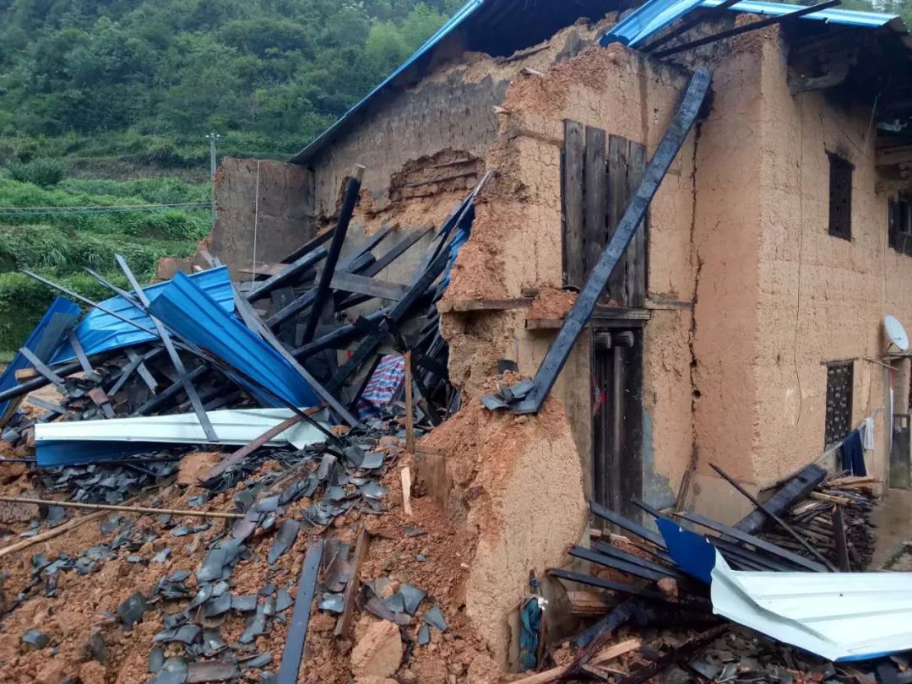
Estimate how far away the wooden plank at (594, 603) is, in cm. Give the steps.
Opposite edges: (568, 602), (615, 602)
Actual size ≈ 32.6 cm
Apparent size = 615 - 568 = 47 px
Focal length ≈ 660 px
Depth = focal length × actual size / apparent size = 660 × 32.6 / 47 = 457.8 cm
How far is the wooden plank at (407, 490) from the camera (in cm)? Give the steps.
Opposite edges: (404, 465), (409, 516)
Actual size ≈ 36.9 cm
Apparent size = √((409 - 404)² + (516 - 465)²) = 51 px
Depth = focal length × actual size / apparent size = 660 × 36.9 / 51 = 477.5 cm
